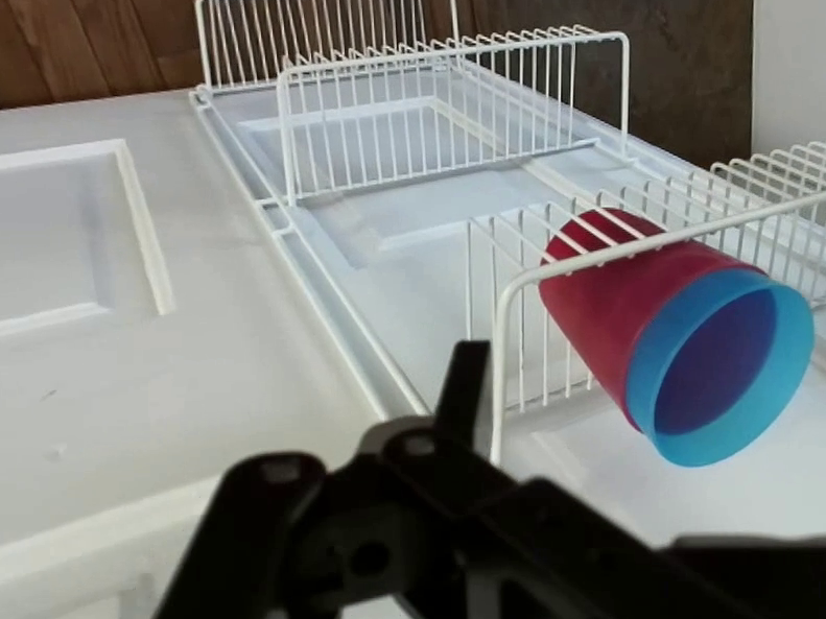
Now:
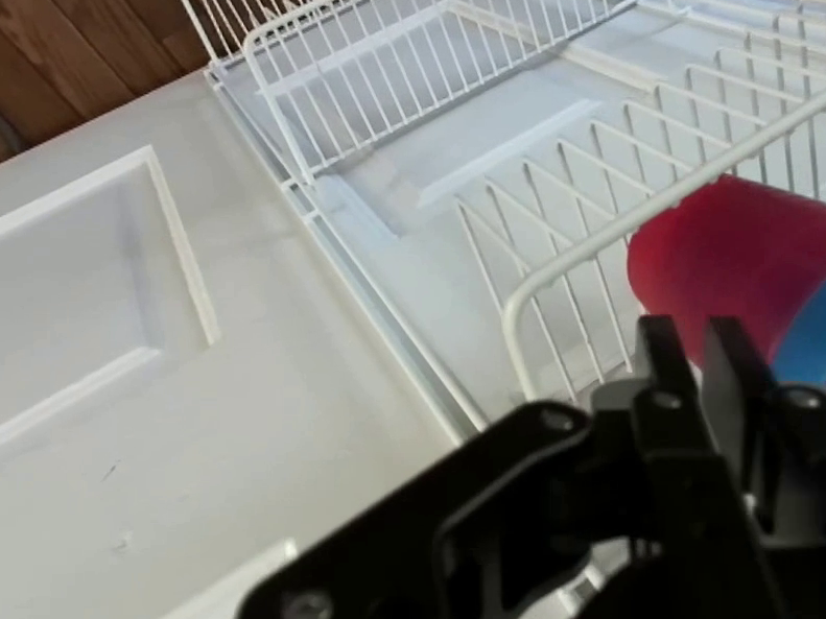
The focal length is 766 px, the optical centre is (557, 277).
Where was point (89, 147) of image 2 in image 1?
[58, 127]
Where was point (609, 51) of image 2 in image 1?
[565, 174]
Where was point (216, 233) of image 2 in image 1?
[183, 228]
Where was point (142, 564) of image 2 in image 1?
[74, 472]
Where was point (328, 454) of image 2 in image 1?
[268, 418]
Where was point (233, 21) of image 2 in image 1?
[233, 59]
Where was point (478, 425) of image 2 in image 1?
[420, 412]
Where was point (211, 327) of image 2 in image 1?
[167, 301]
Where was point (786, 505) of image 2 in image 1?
on the gripper
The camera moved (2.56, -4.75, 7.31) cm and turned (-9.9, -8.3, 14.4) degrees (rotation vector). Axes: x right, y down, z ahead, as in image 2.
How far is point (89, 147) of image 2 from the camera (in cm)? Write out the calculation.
Match in image 1: (58, 127)
Lens distortion: small
With the camera's turn undone = (58, 127) rotated by (9.9, 8.3, -14.4) degrees = (153, 115)
Disparity in x = 153 - 89 = 64 px
Pixels from centre = 153 - 557 = -404 px
Depth = (focal length * move right - pixels from centre * move ahead) / disparity = (766 * 2.56 - (-404) * 7.31) / 64 = (1960.96 - (-2953.24)) / 64 = 4914.2 / 64 = 76.8 cm
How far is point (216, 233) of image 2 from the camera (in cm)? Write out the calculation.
Match in image 1: (183, 228)
Lens distortion: small
With the camera's turn undone = (183, 228) rotated by (9.9, 8.3, -14.4) degrees = (290, 179)
Disparity in x = 290 - 216 = 74 px
Pixels from centre = 290 - 557 = -267 px
Depth = (focal length * move right - pixels from centre * move ahead) / disparity = (766 * 2.56 - (-267) * 7.31) / 74 = (1960.96 - (-1951.77)) / 74 = 3912.73 / 74 = 52.9 cm
